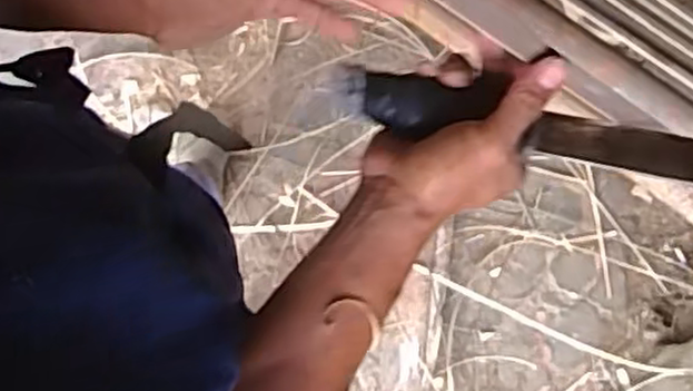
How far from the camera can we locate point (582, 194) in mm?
1322

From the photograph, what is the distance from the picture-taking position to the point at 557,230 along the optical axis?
131.7 cm

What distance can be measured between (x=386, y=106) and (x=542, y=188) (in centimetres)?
87.8

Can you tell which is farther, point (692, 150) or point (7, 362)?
point (692, 150)

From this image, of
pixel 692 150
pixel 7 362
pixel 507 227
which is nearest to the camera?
pixel 7 362

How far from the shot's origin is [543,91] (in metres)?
0.458

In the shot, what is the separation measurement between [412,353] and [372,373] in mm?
78

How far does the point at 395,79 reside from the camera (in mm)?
503

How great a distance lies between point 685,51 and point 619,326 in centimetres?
45.6

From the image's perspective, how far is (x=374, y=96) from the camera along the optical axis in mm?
500

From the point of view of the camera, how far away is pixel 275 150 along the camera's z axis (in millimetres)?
1350

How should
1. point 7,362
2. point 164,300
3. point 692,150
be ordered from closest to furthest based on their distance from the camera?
1. point 7,362
2. point 164,300
3. point 692,150

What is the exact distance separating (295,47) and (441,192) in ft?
3.249

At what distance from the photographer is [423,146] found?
0.465m

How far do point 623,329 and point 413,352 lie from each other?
0.335 metres

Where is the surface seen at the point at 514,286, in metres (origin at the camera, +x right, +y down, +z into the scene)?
(0.267, 0.144, 1.293)

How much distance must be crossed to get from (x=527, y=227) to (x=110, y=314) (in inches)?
41.60

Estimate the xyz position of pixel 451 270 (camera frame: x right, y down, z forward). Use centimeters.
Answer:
(16.5, 11.6, 128.3)

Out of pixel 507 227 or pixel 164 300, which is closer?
pixel 164 300

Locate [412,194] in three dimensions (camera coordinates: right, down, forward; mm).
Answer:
(37, -1, 456)

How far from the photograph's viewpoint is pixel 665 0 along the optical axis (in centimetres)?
104.9

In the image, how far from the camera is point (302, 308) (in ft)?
1.475

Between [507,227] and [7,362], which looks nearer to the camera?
[7,362]
